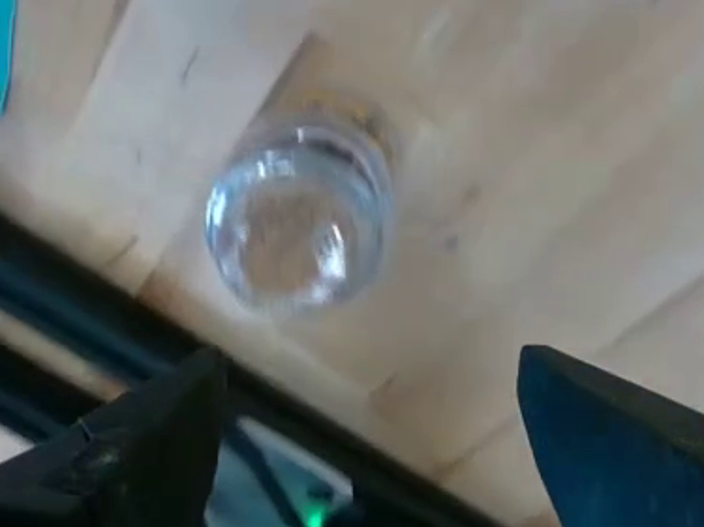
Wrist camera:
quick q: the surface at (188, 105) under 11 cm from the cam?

Nope.

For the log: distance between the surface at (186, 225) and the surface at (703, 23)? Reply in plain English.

The real-world distance between the surface at (186, 225) and the surface at (703, 23) is approximately 15.6 cm.

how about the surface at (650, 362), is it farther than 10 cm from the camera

Yep.

